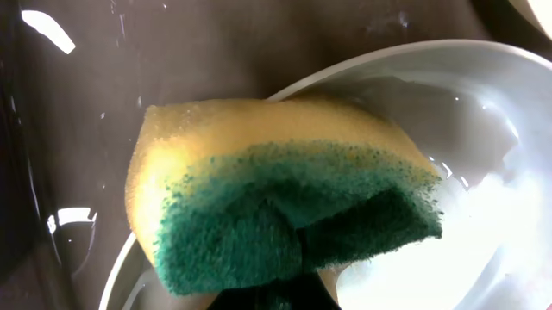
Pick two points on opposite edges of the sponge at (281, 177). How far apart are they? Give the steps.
Physical size ≈ 4.3 cm
Opposite edges: (274, 102), (292, 276)
Size in the image = sqrt((292 - 274)^2 + (276 - 102)^2) = 175 px
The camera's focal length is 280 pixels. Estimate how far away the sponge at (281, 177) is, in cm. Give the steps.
Depth = focal length * physical size / size in the image = 280 * 4.3 / 175 = 6.9 cm
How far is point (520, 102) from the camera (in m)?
0.093
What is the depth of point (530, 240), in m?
0.132
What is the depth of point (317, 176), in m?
0.060
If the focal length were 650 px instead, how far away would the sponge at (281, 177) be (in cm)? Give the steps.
Depth = focal length * physical size / size in the image = 650 * 4.3 / 175 = 16.0 cm
